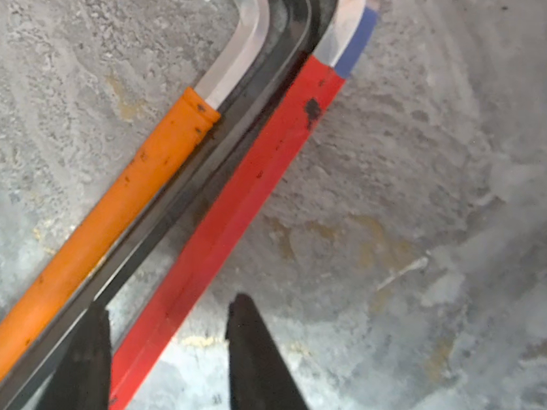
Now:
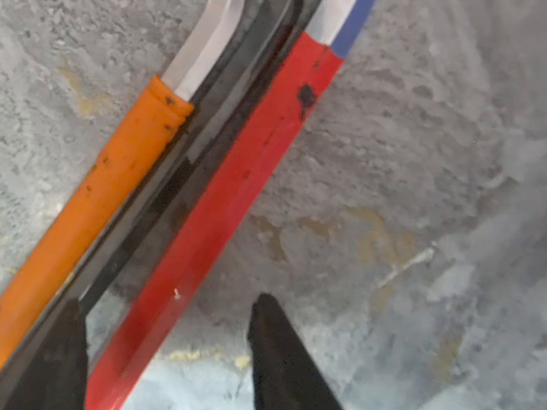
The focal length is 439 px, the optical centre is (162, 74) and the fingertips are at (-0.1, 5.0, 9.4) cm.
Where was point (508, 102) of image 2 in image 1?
[496, 130]
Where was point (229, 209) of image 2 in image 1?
[243, 206]
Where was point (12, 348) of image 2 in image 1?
[46, 320]
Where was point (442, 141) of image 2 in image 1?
[437, 161]
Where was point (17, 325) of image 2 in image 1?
[53, 300]
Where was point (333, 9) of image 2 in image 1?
[339, 37]
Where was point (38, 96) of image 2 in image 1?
[86, 99]
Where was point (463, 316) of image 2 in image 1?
[453, 322]
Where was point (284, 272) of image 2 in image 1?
[292, 270]
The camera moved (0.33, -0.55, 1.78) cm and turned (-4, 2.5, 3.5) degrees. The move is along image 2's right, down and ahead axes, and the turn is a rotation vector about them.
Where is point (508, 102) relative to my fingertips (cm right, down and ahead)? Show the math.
In image 1: (496, 130)
Lens distortion: small
With the camera's turn undone = (496, 130) rotated by (4, -2.5, -3.5) degrees = (467, 79)
Parallax in x = 467 - 508 = -41 px
Pixels from centre = 467 - 162 = 305 px
Depth = (focal length * move right - pixels from centre * move ahead) / parallax = (439 * 0.33 - 305 * 1.78) / (-41) = (144.87 - 542.9) / (-41) = -398.03 / (-41) = 9.7 cm
Right of the camera = (x - centre x) * depth / focal length = (508 - 162) * 9.7 / 439 = 7.6 cm
Down from the camera = (y - centre y) * depth / focal length = (102 - 74) * 9.7 / 439 = 0.6 cm
Offset = (right, down, depth) - fingertips = (7.6, 0.6, 9.7) - (-0.1, 5.0, 9.4) = (7.7, -4.4, 0.3) cm
If I closed now, would that point be between the fingertips? no
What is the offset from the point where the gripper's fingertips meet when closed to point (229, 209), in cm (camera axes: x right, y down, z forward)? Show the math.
In image 1: (243, 206)
Lens distortion: small
With the camera's turn undone = (243, 206) rotated by (4, -2.5, -3.5) degrees = (229, 168)
Parallax in y = 168 - 209 = -41 px
Pixels from centre = 168 - 74 = 94 px
Depth = (focal length * move down - pixels from centre * move ahead) / parallax = (439 * (-0.55) - 94 * 1.78) / (-41) = (-241.45 - 167.32) / (-41) = -408.77 / (-41) = 10.0 cm
Right of the camera ~ 1.5 cm
Down from the camera ~ 2.9 cm
Offset = (right, down, depth) - fingertips = (1.5, 2.9, 10.0) - (-0.1, 5.0, 9.4) = (1.6, -2.1, 0.6) cm
If I closed now, would that point be between the fingertips? maybe
